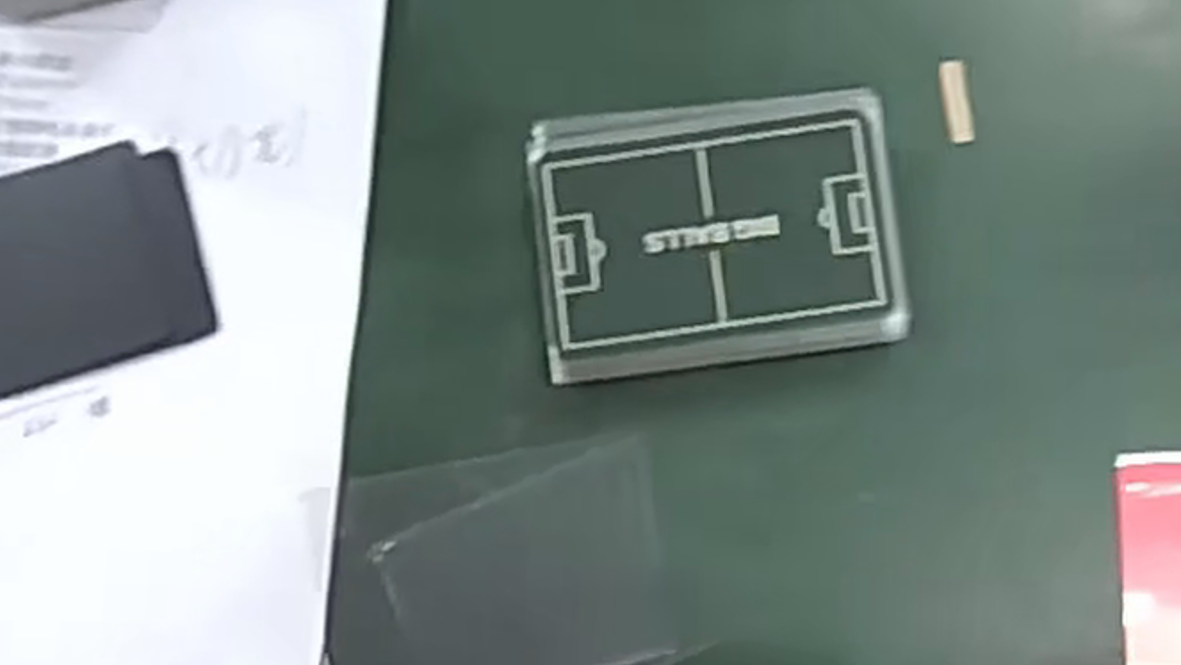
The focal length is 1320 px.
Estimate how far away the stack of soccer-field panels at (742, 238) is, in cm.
33.3
